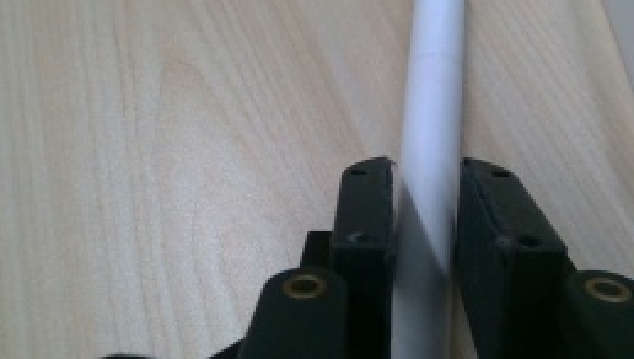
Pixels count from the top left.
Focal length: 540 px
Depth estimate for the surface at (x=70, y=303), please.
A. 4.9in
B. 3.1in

A. 4.9in

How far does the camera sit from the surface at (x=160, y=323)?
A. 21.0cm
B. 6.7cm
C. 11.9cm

C. 11.9cm

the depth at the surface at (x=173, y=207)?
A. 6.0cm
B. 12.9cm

B. 12.9cm

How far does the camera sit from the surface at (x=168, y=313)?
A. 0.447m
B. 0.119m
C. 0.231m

B. 0.119m

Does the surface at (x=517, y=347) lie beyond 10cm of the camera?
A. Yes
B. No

B. No

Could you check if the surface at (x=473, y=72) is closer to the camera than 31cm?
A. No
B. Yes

B. Yes

